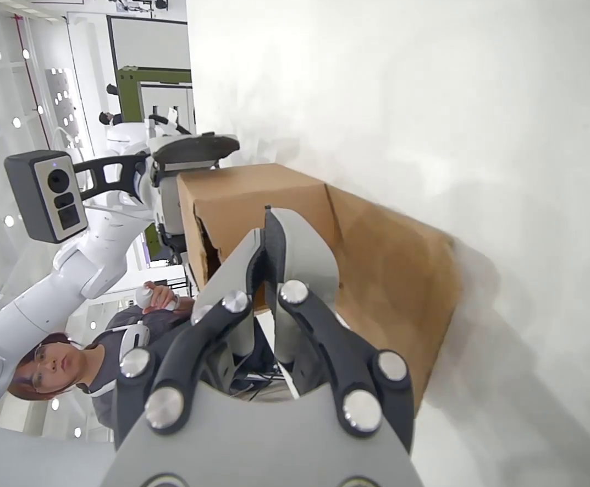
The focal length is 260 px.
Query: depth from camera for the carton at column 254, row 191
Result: The carton at column 254, row 191 sits about 0.145 meters away.
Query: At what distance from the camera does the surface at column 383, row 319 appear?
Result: It's 0.132 meters away.
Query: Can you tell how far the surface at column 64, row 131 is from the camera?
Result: Estimated at 5.154 meters.
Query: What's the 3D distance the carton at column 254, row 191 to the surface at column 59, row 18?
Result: approx 7.640 meters
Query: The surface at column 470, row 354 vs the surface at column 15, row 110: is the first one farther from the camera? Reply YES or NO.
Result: NO.
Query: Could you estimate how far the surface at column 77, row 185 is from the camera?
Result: Around 0.187 meters.
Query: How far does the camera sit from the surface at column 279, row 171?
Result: Depth: 0.185 meters.
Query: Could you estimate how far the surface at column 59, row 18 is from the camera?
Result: Depth: 4.166 meters.
